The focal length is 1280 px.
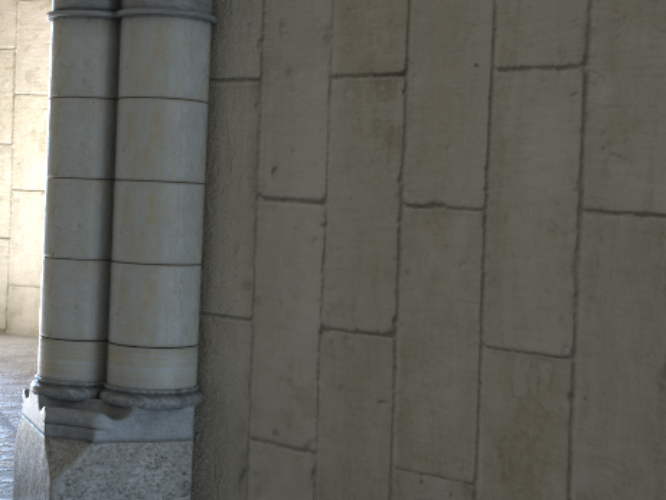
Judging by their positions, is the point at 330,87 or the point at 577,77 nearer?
the point at 577,77

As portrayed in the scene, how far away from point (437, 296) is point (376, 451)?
452 mm

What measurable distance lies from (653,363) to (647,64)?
670 millimetres

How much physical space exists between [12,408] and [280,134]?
2.93 meters

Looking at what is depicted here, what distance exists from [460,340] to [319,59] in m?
0.87

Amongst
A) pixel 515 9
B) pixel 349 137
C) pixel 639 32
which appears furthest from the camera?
pixel 349 137

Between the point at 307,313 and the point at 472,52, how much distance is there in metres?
0.84

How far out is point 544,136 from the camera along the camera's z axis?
120 inches

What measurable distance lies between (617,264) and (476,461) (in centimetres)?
61

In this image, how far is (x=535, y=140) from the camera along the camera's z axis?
10.0 ft

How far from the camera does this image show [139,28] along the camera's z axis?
11.6ft

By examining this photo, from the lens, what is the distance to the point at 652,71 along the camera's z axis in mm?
2883

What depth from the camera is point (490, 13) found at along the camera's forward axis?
3.14m

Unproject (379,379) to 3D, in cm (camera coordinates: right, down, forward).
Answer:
(12, 34, 334)

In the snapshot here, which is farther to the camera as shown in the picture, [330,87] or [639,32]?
[330,87]

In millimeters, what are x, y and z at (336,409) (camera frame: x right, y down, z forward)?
(9, 428, 3428)

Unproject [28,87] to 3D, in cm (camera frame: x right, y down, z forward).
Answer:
(-216, -116, 896)

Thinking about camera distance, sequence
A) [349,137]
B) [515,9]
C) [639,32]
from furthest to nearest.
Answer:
[349,137] > [515,9] > [639,32]

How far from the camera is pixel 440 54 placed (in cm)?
323

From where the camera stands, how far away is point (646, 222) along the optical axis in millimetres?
2891

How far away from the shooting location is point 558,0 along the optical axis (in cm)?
302

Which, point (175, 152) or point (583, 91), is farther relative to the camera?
point (175, 152)

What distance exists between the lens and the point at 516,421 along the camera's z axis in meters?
3.09
